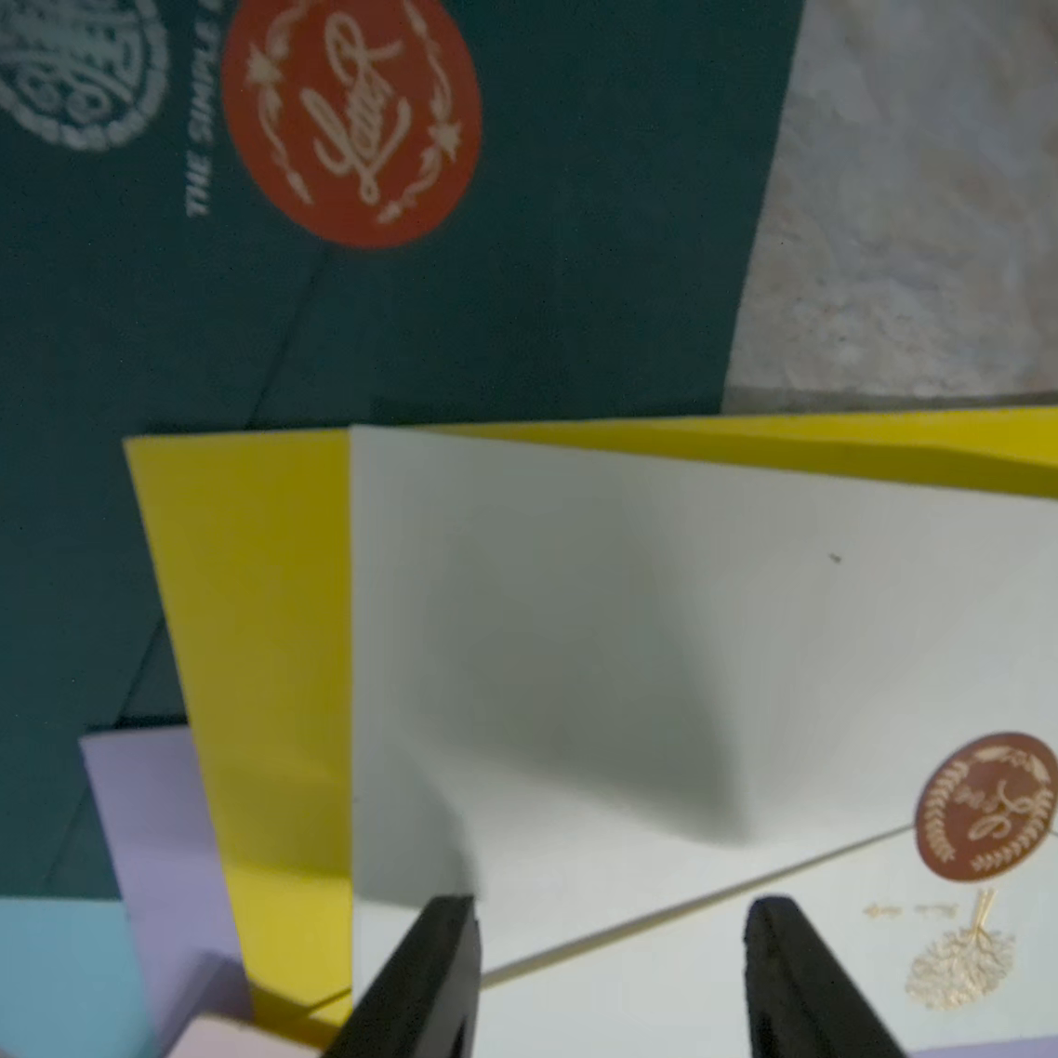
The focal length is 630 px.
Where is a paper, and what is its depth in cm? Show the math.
Location: (141, 764)
Edge pixels: (133, 731), (203, 1011)
Span in the image = sqrt((203 - 133)**2 + (1011 - 731)**2) = 289 px
Physical span ~ 5.0 cm
Distance = focal length * physical span / span in the image = 630 * 5.0 / 289 = 10.9 cm
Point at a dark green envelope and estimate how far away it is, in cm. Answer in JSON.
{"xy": [67, 315], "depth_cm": 7.9}
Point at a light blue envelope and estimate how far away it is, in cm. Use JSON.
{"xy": [30, 966], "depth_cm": 10.7}
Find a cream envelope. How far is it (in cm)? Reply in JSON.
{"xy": [681, 664], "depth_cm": 10.7}
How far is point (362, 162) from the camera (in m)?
0.079
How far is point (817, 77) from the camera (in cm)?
8.7
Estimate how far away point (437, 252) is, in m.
0.084
